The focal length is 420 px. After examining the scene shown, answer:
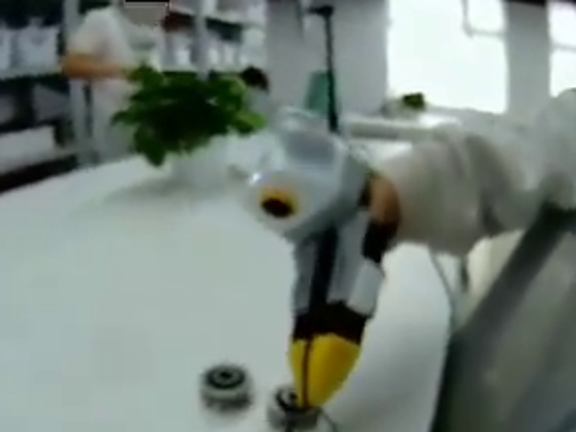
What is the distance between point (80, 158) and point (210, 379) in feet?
8.287

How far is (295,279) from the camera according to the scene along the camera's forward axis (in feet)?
1.051

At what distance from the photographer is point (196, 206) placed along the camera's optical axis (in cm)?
86.5

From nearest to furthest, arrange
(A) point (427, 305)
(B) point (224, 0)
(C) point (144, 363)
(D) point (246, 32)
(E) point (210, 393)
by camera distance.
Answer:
(E) point (210, 393) < (C) point (144, 363) < (A) point (427, 305) < (B) point (224, 0) < (D) point (246, 32)

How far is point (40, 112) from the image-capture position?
2664 mm

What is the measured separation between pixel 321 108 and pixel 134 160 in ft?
3.710

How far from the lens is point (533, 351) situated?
274 millimetres

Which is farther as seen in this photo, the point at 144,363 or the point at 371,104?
the point at 371,104

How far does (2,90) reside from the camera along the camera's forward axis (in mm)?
2345

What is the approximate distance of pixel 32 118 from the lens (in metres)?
2.610

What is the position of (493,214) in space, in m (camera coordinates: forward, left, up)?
(0.331, -0.176, 0.007)

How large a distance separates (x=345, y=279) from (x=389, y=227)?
0.206 ft

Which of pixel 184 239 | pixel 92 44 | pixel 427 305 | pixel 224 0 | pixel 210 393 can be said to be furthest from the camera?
pixel 224 0

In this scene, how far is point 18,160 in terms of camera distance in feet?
7.171

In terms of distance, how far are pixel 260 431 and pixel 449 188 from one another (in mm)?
236

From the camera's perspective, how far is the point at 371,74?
17.288 ft

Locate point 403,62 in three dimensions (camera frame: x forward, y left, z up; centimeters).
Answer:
(508.5, -154.1, 197.3)

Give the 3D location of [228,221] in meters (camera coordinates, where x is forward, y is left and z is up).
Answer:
(0.760, 0.107, -0.011)

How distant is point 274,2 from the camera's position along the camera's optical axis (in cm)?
522.0

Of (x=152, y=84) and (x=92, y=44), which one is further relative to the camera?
(x=92, y=44)

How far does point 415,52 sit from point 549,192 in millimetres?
5321

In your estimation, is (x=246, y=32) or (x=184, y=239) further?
(x=246, y=32)

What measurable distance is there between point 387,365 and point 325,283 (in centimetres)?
12.4
